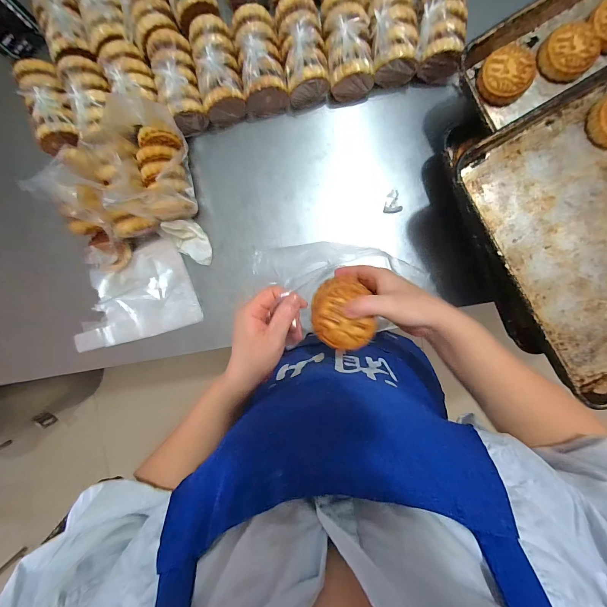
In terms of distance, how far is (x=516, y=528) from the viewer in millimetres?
165

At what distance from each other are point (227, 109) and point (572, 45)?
0.554m

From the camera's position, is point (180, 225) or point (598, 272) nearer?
point (598, 272)

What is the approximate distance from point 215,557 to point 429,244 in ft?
1.849

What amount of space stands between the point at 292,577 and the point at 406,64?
0.689m

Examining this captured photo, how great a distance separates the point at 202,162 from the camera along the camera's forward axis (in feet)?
2.035

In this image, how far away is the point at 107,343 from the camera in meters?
0.605

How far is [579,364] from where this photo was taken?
0.448 meters

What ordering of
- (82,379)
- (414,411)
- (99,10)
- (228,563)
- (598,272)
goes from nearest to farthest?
(228,563) < (414,411) < (598,272) < (99,10) < (82,379)

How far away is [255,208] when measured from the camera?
1.945 ft

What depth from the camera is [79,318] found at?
49.54 inches

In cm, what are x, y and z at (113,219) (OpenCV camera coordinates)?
(-32.5, -14.4, 50.8)

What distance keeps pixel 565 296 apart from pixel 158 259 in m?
0.704

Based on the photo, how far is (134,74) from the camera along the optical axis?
1.730 ft

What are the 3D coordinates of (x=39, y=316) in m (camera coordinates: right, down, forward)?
(-0.976, 0.048, 1.100)

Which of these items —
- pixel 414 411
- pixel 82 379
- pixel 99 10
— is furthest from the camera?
pixel 82 379

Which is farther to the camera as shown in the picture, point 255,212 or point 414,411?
point 255,212

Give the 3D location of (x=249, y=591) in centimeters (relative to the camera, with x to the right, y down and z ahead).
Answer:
(-2.7, 14.6, 15.1)

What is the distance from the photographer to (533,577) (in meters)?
0.147

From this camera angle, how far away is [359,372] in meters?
0.366

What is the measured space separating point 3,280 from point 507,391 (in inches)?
52.13

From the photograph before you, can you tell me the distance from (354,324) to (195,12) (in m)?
0.617

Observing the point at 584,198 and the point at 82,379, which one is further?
the point at 82,379
